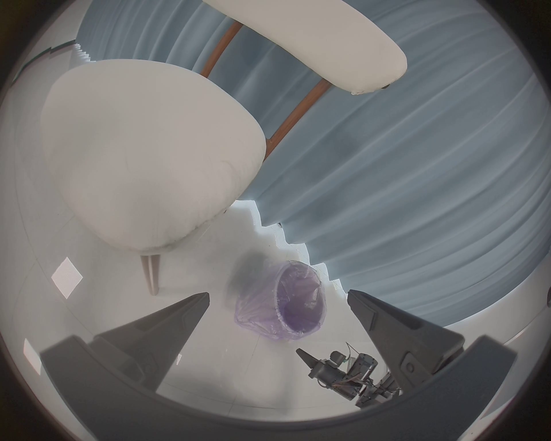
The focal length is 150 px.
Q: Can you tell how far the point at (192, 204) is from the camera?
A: ~12.1 cm
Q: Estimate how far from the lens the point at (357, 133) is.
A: ~39.8 cm
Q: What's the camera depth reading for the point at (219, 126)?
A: ~19.3 cm
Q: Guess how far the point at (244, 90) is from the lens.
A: ~36.4 cm
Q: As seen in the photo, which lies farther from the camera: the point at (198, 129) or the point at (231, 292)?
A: The point at (231, 292)
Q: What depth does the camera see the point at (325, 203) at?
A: ~61.9 cm
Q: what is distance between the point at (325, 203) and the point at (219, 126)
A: ~52.6 cm
